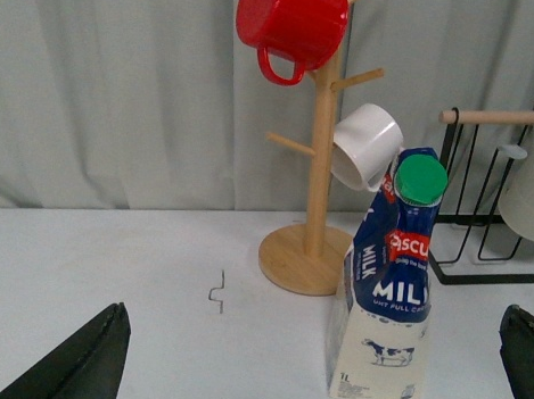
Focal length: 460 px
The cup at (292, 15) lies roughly 29.5 centimetres from the fingertips.
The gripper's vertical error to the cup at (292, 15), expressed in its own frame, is 2.8 centimetres up.
